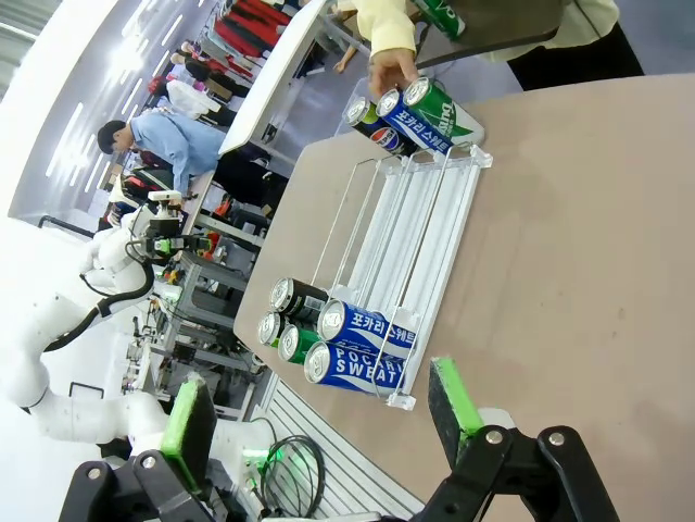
Query: Figure out whether the spot at 138,47 or the spot at 487,129 is nearer the camera. Answer in a sentence.
Result: Measured from the camera, the closer of the spot at 487,129 and the spot at 138,47 is the spot at 487,129.
Query: Figure out whether the spot at 644,470 or the spot at 63,52 is nearer the camera. Answer in a sentence.
Result: Measured from the camera, the closer of the spot at 63,52 and the spot at 644,470 is the spot at 644,470.
Query: Figure out whether the spot at 77,159 or the spot at 526,397 is nearer the camera. Answer in a sentence.
Result: Measured from the camera, the closer of the spot at 526,397 and the spot at 77,159 is the spot at 526,397.
Query: The spot at 472,92 — depth? Answer in a sentence.
Result: Measured from the camera, the spot at 472,92 is 189 cm away.
Query: Tell me how far it is between the spot at 138,47 and the spot at 644,470. Answer in a sentence.
Result: The estimated distance from the spot at 644,470 to the spot at 138,47 is 522 cm.
